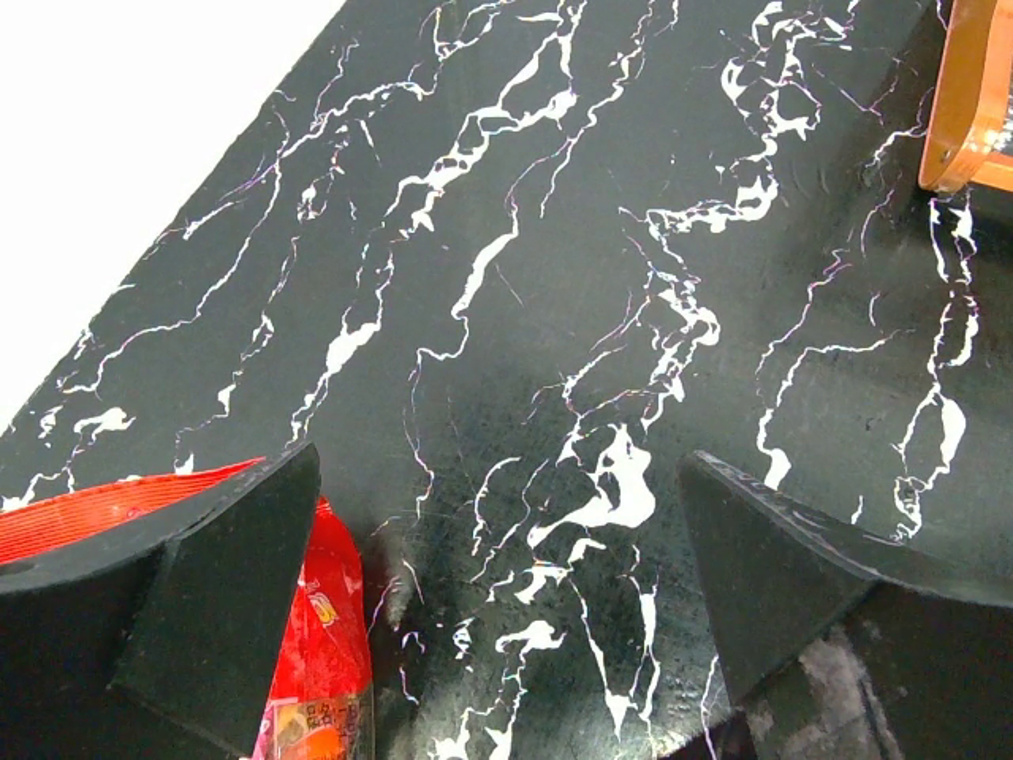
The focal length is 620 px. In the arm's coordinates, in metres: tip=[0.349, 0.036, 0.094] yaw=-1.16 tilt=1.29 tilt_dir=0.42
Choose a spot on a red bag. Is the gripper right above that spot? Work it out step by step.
Red bag: at (325, 619)
Going straight down, the gripper lands at: (509, 533)
Offset right in the image ≈ -0.052 m
Offset up in the image ≈ -0.033 m
Image right, in the arm's axes = (cos(yaw), sin(yaw)) = (cos(-1.16), sin(-1.16)) = (0.399, -0.917)
Image up, in the arm's axes = (-sin(yaw), cos(yaw)) = (0.917, 0.399)
Move = offset right × image right + offset up × image up = -0.052 × (0.399, -0.917) + (-0.033) × (0.917, 0.399) = (-0.051, 0.035) m
New position = tip + move = (0.349, 0.036) + (-0.051, 0.035) = (0.298, 0.071) m
Length of the move = √((-0.051)² + 0.035²) = 0.062 m
Lined up (within 0.02 m)? 0.062 ≥ 0.02, so no
